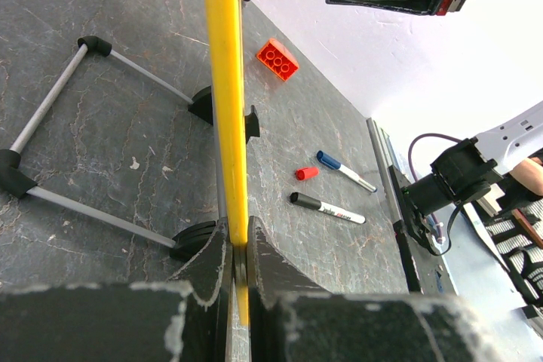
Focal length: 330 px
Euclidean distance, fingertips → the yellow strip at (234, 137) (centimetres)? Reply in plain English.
From the fingertips, the distance to the yellow strip at (234, 137) comes to 8.0 centimetres.

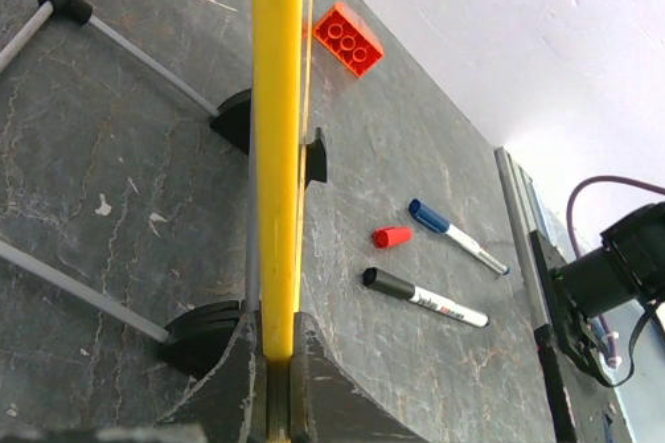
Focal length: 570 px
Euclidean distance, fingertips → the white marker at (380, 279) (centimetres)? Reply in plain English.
From the fingertips, the distance to the white marker at (380, 279) comes to 19.8 centimetres.

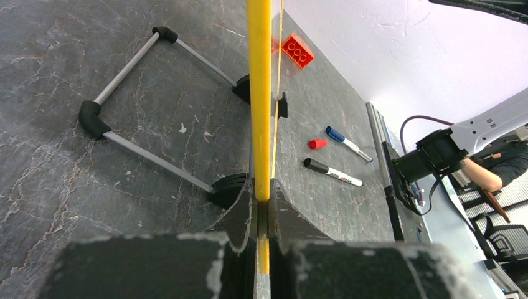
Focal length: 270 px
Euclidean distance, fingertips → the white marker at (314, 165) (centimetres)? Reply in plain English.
From the fingertips, the distance to the white marker at (314, 165) comes to 20.2 centimetres.

